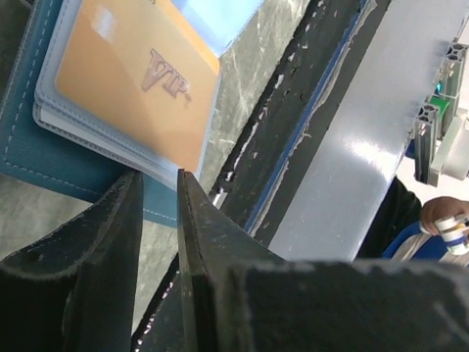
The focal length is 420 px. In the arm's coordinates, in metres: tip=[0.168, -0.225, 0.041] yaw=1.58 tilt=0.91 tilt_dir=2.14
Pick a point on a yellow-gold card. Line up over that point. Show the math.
Yellow-gold card: at (139, 66)
Spot straight below the gripper: (150, 173)
Error right in the picture ~ 0.003 m
Error up in the picture ~ 0.037 m
Picture right, in the arm's axes = (cos(yaw), sin(yaw)) = (cos(1.58), sin(1.58)) = (-0.009, 1.000)
Picture up, in the arm's axes = (-sin(yaw), cos(yaw)) = (-1.000, -0.009)
Move = error right * picture right + error up * picture up = 0.003 * (-0.009, 1.000) + 0.037 * (-1.000, -0.009) = (-0.037, 0.003) m
New position = tip + move = (0.168, -0.225) + (-0.037, 0.003) = (0.131, -0.222) m
Length of the move = sqrt((-0.037)**2 + 0.003**2) = 0.037 m
Lined up to begin with (within 0.02 m)? 0.037 >= 0.02, so no
